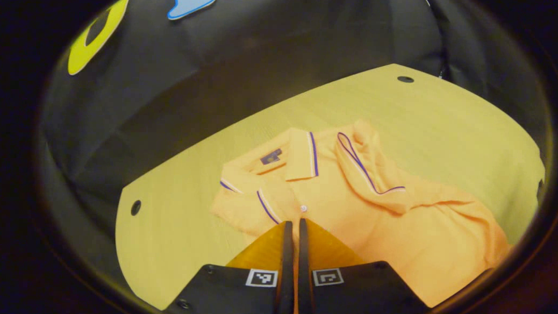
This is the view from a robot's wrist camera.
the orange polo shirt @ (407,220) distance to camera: 13.6cm
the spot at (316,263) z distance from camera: 7.7cm
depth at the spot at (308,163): 24.7cm
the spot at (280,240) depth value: 10.7cm
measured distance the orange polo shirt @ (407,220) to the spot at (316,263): 13.1cm
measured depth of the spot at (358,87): 39.4cm
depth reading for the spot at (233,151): 36.4cm
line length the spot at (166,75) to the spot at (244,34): 21.4cm
